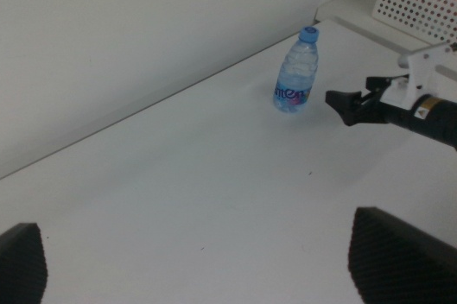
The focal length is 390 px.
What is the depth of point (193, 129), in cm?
69.9
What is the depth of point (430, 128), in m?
0.519
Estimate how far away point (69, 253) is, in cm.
54.7
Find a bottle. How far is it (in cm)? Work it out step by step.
Position in the image: (295, 71)
Edge pixels: (287, 112), (309, 26)
Size in the image = sqrt((309 - 287)^2 + (112 - 26)^2) = 89 px
True size ≈ 15.5 cm
Depth = focal length * true size / size in the image = 390 * 15.5 / 89 = 67.9 cm
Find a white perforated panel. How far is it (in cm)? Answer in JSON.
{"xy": [414, 10], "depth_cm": 85.8}
